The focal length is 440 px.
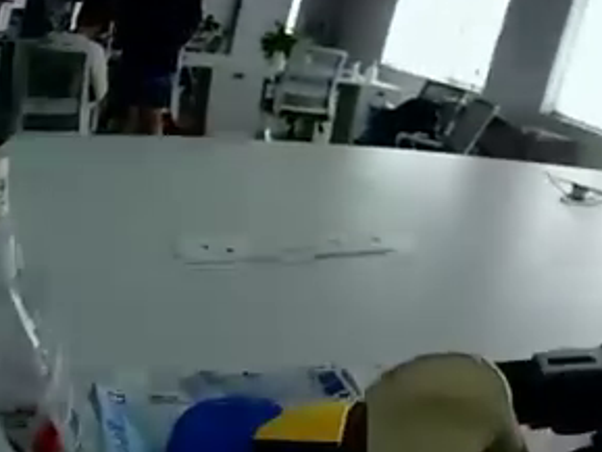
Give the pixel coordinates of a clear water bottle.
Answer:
(11, 369)

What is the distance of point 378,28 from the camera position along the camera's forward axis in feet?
14.682

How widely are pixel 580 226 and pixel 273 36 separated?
3289mm

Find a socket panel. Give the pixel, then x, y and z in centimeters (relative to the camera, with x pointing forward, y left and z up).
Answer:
(292,248), at (60.1, 1.2, -3.0)

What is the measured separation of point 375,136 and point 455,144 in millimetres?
735

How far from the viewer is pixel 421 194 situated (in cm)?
89.9

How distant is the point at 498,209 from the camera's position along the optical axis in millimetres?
877

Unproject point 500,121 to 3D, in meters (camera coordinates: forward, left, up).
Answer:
(2.386, -1.169, 0.636)

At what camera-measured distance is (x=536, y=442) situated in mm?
299

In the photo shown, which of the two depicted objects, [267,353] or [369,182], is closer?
[267,353]

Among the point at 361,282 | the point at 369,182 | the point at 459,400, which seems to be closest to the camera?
the point at 459,400

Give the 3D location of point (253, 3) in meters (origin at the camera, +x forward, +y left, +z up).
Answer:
(5.237, 0.851, 2.772)

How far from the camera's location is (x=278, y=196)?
772 millimetres

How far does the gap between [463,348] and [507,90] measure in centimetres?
295.9

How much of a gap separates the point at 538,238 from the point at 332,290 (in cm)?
46.7

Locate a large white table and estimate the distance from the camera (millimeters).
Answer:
(407, 203), 832 millimeters

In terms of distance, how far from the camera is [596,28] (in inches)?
85.24

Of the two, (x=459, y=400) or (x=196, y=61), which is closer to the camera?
(x=459, y=400)

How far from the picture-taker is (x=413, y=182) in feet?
3.161

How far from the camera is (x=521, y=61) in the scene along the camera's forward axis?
8.898 ft
